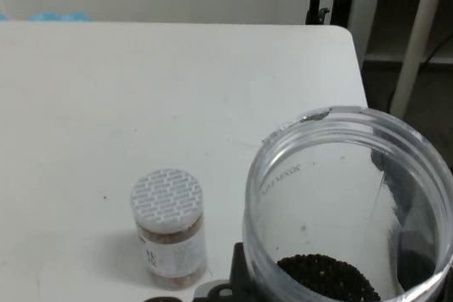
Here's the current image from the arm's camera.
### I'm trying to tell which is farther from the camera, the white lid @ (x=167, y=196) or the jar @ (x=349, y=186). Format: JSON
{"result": "white lid"}

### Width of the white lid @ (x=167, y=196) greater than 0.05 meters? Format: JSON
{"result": true}

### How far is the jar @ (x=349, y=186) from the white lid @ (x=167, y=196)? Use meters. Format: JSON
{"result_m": 0.278}

